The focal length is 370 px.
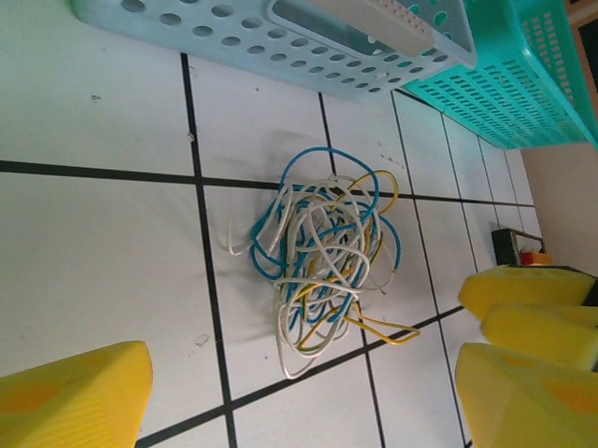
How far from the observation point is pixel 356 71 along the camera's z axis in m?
0.22

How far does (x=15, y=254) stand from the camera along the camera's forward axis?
0.383 ft

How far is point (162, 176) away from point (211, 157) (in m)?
0.03

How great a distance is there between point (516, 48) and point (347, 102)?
11.6 cm

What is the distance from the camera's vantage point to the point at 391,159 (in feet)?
0.97

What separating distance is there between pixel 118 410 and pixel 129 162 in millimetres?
100

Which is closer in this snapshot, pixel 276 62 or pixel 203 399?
pixel 203 399

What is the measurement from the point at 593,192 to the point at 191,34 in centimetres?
67.1

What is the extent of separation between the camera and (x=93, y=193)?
0.14 m

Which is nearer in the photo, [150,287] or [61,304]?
[61,304]

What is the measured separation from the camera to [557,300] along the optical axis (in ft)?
0.60

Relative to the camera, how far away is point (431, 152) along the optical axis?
351 mm

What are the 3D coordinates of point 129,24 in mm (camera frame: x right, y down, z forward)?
(-68, -82, 148)

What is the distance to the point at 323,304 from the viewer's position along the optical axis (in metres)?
0.20

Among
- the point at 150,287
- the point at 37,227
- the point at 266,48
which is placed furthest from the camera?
the point at 266,48

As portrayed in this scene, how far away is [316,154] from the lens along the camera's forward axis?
23.2cm

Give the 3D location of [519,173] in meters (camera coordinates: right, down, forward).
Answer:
(0.340, -0.081, 0.561)

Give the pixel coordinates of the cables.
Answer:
(322, 257)

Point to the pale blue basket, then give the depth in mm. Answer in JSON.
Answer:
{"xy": [188, 32], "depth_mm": 158}
